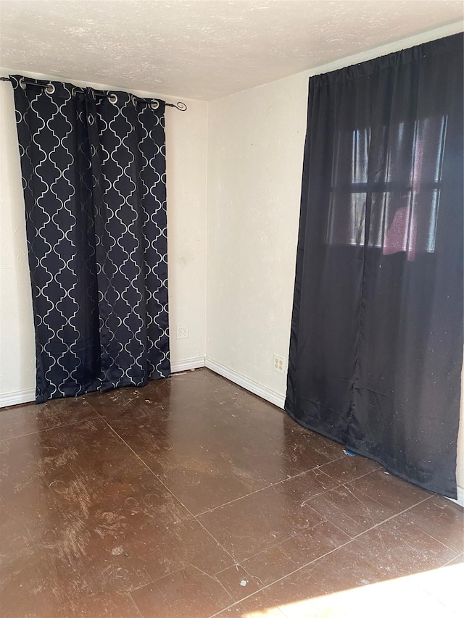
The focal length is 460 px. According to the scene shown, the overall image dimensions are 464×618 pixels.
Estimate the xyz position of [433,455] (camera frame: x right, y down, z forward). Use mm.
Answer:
(987, 716, 2230)

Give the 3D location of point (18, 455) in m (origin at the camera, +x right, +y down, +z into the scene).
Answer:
(-1.19, 0.82, 2.54)

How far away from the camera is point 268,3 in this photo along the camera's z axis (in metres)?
1.82

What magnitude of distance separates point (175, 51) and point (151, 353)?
7.02 ft

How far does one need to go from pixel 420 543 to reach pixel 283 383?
55.4 inches

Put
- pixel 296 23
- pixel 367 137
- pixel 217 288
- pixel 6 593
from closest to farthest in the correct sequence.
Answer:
pixel 6 593 < pixel 296 23 < pixel 367 137 < pixel 217 288

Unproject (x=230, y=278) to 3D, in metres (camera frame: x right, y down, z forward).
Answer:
(-0.01, -0.24, 3.60)

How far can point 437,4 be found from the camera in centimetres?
181

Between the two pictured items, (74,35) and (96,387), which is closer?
(74,35)

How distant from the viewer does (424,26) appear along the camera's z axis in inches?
80.2

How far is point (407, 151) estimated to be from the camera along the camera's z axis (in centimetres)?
220

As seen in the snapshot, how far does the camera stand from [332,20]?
199cm

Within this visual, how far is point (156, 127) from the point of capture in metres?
3.34

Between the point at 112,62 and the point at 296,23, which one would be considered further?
the point at 112,62

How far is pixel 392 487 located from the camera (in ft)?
7.55

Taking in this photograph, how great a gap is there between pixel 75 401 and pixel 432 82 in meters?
2.88

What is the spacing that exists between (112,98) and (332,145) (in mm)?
1577

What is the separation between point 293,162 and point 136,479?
2.09 m

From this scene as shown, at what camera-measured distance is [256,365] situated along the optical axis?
3.43 meters

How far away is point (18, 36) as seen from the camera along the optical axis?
2244mm

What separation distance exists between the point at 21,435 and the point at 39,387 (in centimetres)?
49

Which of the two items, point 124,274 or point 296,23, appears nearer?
point 296,23

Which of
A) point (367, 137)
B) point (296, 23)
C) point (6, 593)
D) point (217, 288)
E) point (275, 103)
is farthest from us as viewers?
point (217, 288)
